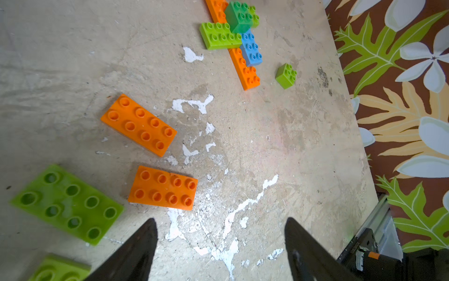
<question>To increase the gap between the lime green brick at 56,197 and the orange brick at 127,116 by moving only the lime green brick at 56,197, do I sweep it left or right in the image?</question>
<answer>left</answer>
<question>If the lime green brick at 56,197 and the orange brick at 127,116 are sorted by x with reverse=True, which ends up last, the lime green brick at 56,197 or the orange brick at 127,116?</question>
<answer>the lime green brick</answer>
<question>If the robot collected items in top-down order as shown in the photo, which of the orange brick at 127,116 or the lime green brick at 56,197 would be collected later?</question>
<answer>the lime green brick</answer>
